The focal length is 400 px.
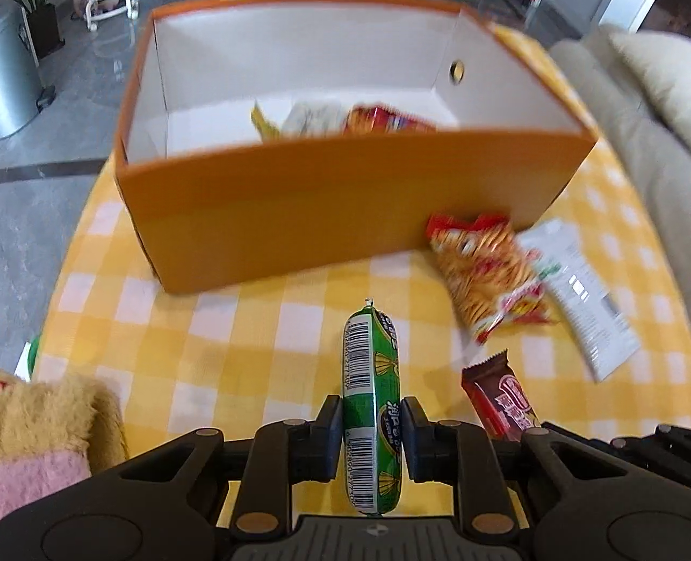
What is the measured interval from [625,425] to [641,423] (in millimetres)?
21

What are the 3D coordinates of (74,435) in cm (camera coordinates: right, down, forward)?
(-13.7, 7.2, 15.5)

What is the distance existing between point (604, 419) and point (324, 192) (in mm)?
251

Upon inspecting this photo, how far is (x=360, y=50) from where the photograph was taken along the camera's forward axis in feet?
1.134

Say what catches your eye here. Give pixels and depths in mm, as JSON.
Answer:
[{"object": "orange box", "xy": [343, 205], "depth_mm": 220}, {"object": "green sausage snack", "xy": [372, 383], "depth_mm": 139}, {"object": "yellow checked table", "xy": [246, 340], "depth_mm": 240}]

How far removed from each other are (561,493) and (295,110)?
353 mm

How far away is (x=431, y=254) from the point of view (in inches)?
11.47

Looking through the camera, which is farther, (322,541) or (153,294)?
(153,294)

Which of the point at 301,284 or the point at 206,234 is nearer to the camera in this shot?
the point at 206,234

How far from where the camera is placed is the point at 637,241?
34.5cm

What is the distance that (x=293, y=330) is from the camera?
0.247 metres

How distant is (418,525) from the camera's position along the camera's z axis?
0.057m

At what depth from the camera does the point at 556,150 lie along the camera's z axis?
227 millimetres

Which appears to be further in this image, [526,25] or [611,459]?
[526,25]

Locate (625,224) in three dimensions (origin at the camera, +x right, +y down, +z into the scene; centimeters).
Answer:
(30.0, -6.8, 35.6)

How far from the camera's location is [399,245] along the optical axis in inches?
10.82

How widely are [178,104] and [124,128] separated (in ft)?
0.629

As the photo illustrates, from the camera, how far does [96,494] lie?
5.8cm
